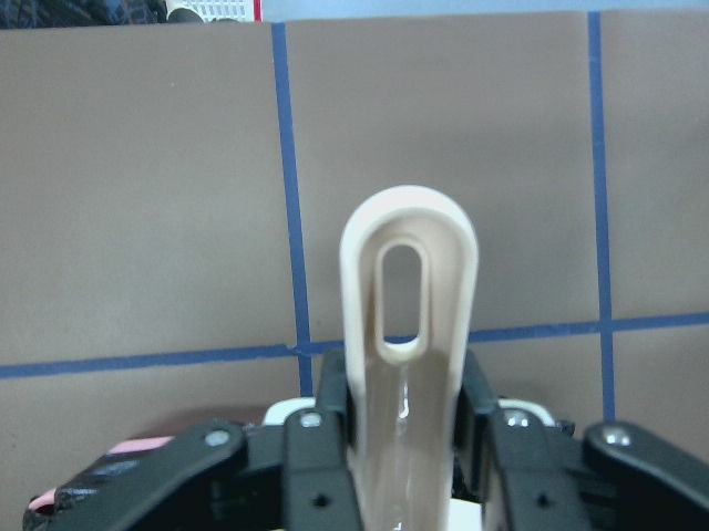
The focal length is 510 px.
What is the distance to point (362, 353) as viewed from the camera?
0.436ft

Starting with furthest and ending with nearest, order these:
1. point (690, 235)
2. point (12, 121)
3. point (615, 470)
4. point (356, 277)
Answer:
point (690, 235), point (12, 121), point (356, 277), point (615, 470)

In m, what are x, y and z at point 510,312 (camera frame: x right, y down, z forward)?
(0.126, 0.040, 0.428)

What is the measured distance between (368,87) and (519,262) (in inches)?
7.44

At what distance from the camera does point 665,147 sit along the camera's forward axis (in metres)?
0.427

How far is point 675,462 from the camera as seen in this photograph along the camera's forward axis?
0.316ft

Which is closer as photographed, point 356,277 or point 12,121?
point 356,277

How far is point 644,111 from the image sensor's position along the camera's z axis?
0.424m

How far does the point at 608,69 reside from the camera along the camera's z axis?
1.380ft

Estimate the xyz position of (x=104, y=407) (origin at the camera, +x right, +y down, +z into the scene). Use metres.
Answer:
(-0.207, 0.117, 0.416)

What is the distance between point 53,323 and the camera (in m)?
0.408

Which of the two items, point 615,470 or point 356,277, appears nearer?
point 615,470

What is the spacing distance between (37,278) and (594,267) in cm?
45.4

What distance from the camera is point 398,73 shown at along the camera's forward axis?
413 mm

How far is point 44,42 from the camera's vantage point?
1.303 feet

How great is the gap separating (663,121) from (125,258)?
1.492 ft

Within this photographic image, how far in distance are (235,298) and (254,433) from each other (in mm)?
312

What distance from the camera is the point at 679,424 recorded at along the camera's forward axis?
44.4 centimetres

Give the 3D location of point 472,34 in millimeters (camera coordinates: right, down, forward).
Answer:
(92, -186, 415)

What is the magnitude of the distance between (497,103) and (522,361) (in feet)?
0.705

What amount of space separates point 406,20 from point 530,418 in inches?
15.03

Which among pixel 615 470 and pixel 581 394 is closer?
pixel 615 470

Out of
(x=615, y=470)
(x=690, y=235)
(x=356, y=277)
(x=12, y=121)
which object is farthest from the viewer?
(x=690, y=235)
